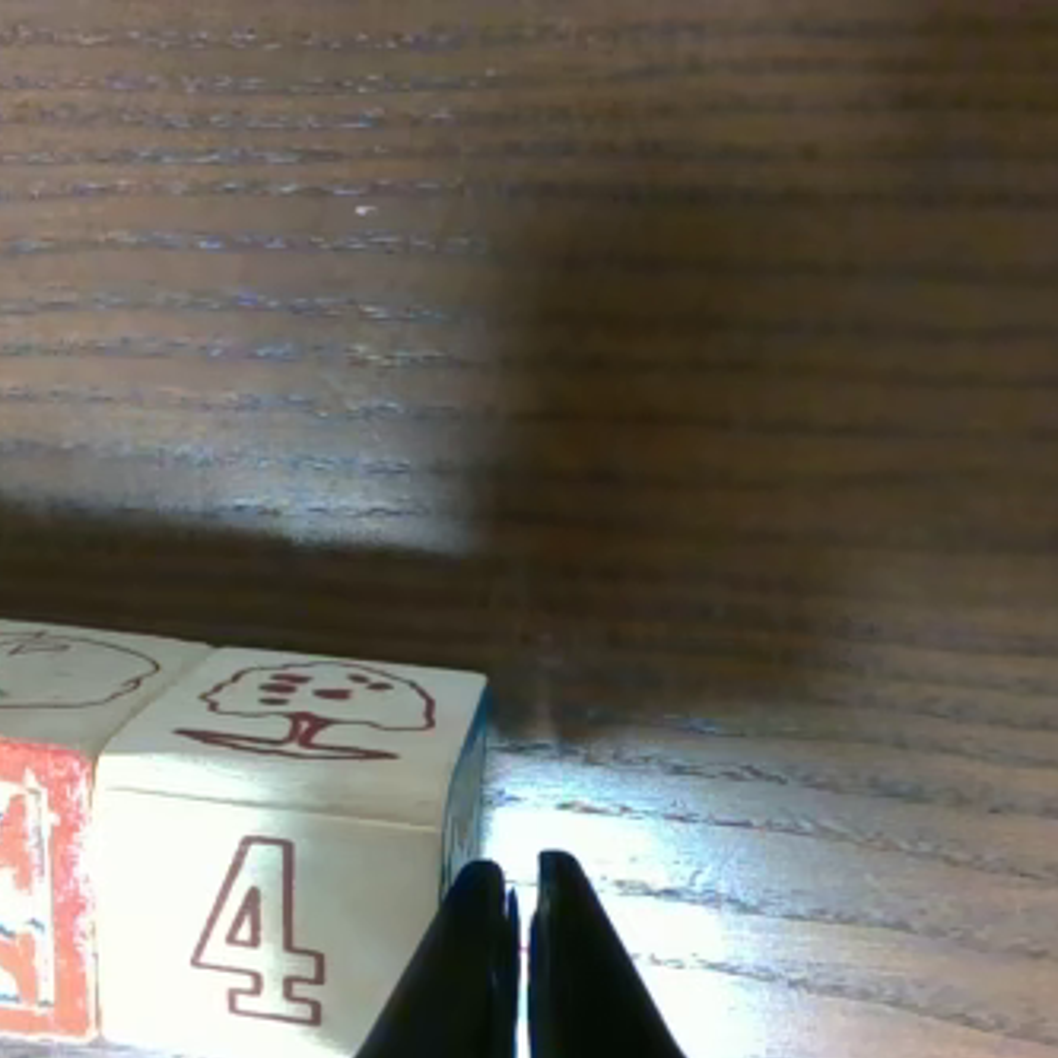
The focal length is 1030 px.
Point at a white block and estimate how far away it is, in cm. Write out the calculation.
Location: (290, 779)
Edges: (89, 840), (446, 877)
Apparent size = √((446 − 89)² + (877 − 840)²) = 359 px
Physical size ≈ 3.1 cm
Depth = focal length × physical size / apparent size = 1030 × 3.1 / 359 = 8.9 cm
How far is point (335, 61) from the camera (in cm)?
10.1
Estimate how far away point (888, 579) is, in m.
0.106
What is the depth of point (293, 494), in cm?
11.1
